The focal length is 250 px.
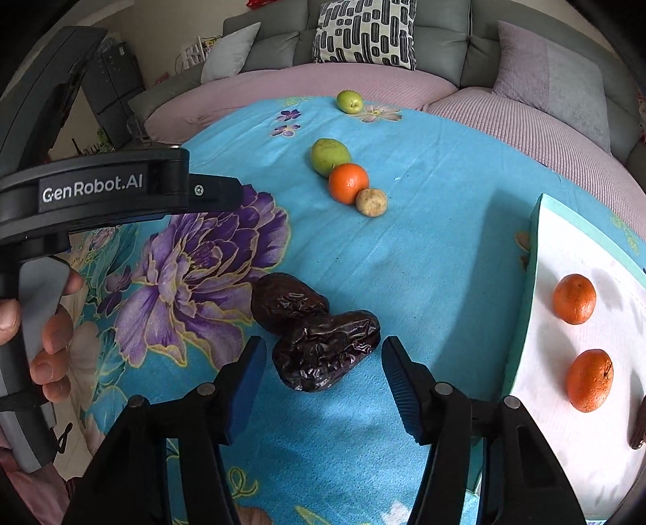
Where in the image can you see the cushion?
(365, 32)

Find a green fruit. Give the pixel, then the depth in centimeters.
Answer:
(329,155), 21.0 centimeters

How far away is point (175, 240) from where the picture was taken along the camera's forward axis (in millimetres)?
203

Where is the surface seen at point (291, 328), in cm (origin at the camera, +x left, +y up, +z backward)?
(1.4, -2.4, -11.5)

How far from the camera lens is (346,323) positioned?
0.116 meters

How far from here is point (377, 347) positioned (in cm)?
13.1

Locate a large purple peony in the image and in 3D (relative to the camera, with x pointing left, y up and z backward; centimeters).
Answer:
(201, 266), at (9.6, 0.9, -18.1)

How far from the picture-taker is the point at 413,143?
0.814ft

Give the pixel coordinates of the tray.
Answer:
(537, 282)

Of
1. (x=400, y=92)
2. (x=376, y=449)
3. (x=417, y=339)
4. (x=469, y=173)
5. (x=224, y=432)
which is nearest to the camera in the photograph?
(x=224, y=432)

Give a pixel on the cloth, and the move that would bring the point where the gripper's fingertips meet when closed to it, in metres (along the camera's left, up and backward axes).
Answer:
(424, 250), offset (-0.071, 0.055, -0.034)

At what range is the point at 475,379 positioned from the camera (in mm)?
111

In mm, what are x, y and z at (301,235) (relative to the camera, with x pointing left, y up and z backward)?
(15, 32, -186)

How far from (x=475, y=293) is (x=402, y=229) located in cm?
7.2

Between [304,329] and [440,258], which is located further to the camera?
[440,258]

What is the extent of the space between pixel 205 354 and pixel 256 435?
6.2 cm

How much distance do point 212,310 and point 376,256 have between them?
11.9 centimetres

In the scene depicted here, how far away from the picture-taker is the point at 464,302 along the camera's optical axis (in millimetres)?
137

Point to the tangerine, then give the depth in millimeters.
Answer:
(348, 183), 188 millimeters

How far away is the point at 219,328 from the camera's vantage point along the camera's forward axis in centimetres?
15.1

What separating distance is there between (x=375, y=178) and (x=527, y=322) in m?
0.178

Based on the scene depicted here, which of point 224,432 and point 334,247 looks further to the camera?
point 334,247

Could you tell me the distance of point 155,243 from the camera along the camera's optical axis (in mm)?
208
